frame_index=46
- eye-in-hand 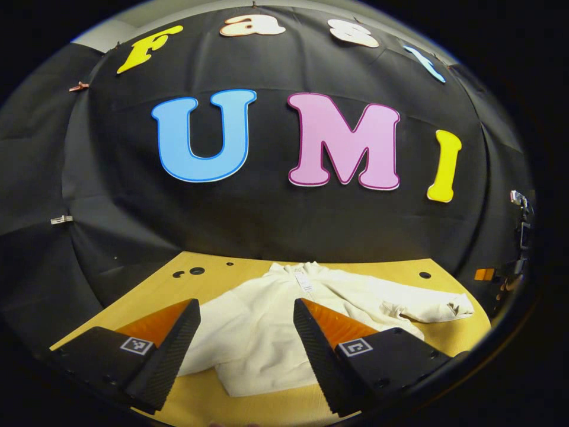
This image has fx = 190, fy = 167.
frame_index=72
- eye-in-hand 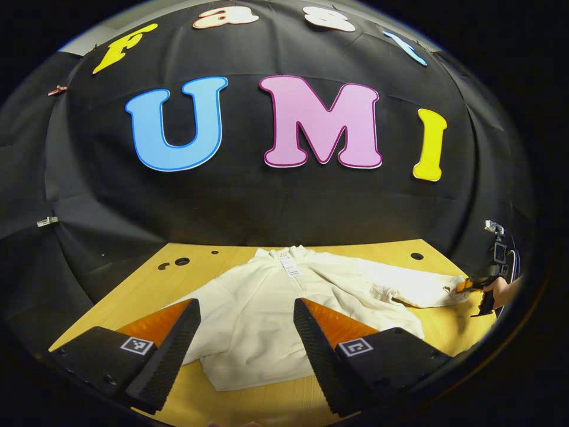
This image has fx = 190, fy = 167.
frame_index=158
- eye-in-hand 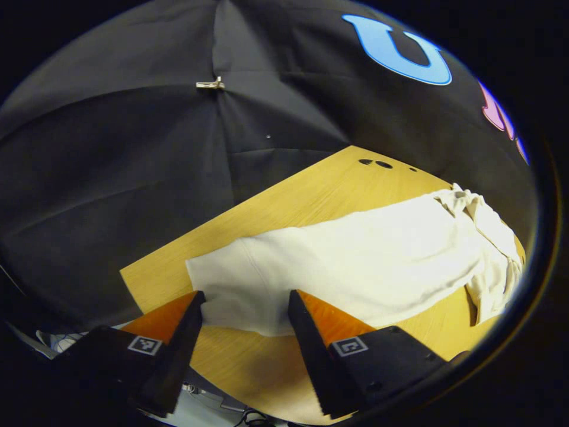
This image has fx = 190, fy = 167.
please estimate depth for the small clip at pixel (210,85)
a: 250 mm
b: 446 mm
b
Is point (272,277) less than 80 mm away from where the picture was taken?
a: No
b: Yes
a
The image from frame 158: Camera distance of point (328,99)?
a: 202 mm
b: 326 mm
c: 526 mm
c
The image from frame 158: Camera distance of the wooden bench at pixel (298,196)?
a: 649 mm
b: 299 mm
b
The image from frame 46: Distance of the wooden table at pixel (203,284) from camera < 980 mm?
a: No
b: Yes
b
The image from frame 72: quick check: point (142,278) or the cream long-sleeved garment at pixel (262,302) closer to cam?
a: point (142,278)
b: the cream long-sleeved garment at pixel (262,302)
b
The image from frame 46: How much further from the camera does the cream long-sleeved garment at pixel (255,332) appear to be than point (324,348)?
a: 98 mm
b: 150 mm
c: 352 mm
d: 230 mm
d
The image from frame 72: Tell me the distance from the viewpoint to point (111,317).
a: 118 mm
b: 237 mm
b
